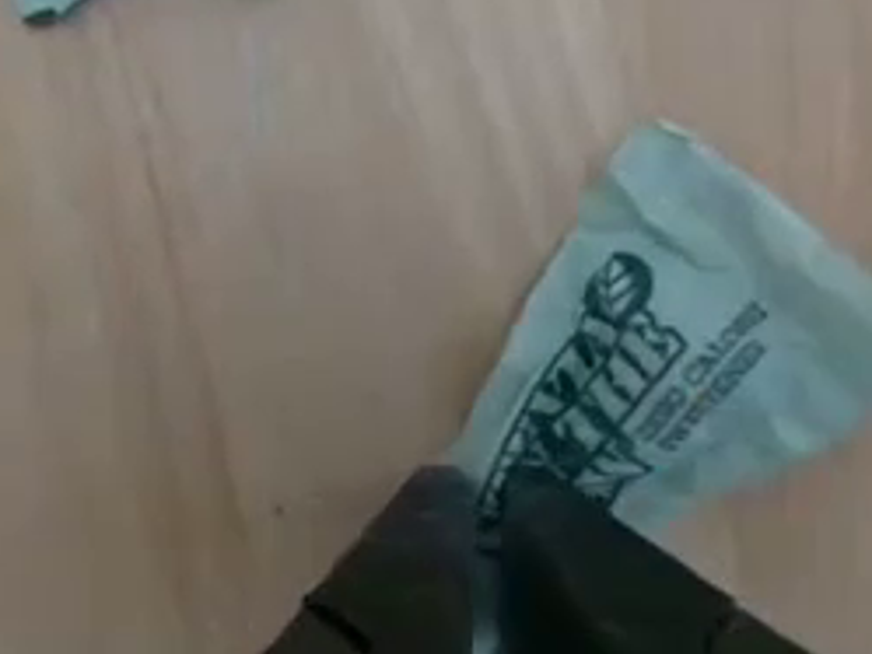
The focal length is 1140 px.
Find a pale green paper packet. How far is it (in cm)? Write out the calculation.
Position in the image: (716, 344)
Opposite edges: (529, 298), (767, 477)
Size in the image = √((767 - 529)² + (477 - 298)²) = 298 px
Real size ≈ 3.0 cm
Distance = focal length × real size / size in the image = 1140 × 3.0 / 298 = 11.5 cm
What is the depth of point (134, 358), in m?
0.10
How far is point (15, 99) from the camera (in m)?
0.10
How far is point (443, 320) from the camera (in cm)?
10.8
